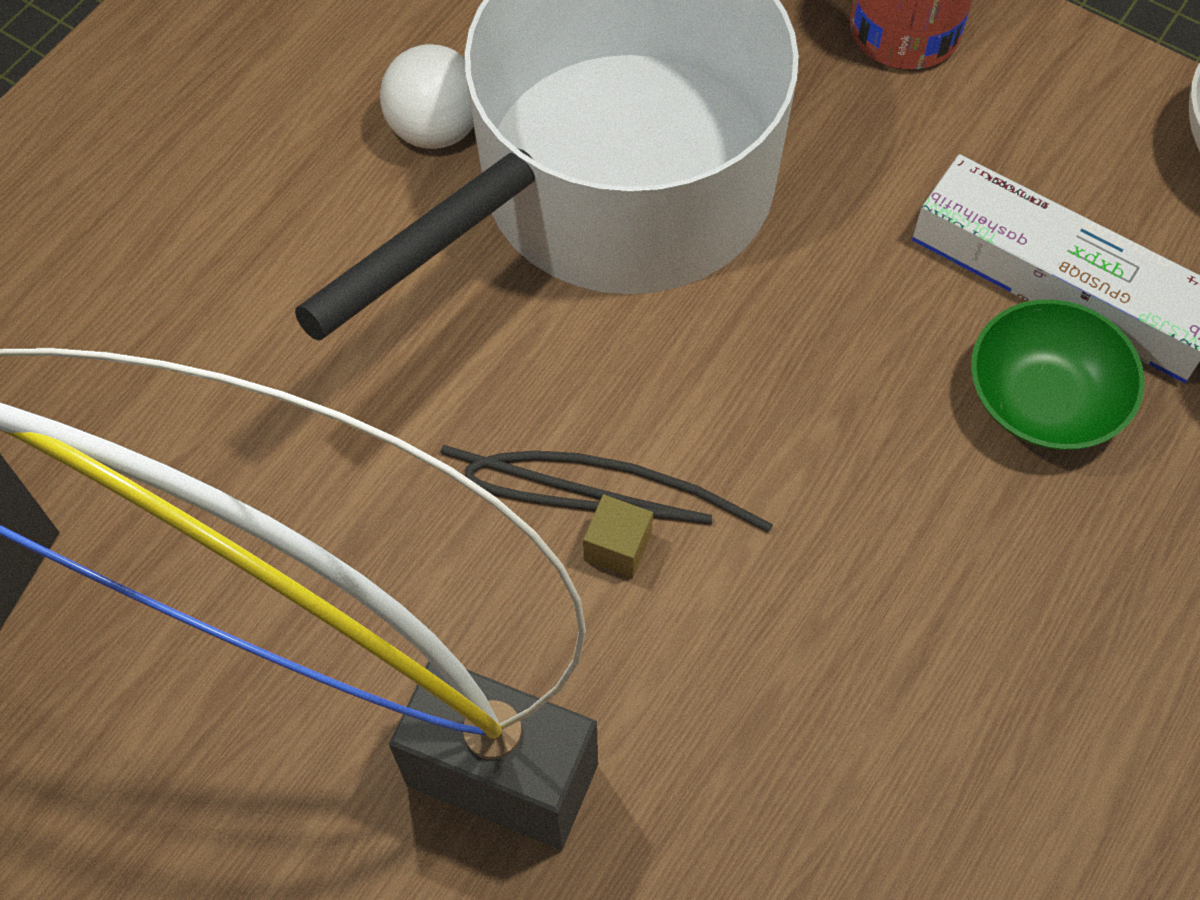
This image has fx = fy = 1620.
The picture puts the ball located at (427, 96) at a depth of 1.03 metres.
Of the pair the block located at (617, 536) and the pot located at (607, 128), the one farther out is the pot.
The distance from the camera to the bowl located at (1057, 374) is 1.00 metres.
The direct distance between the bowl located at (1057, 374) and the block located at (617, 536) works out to 0.30 metres.
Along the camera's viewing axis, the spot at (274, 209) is 1.06 metres out.
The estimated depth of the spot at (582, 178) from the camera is 1.07 metres.
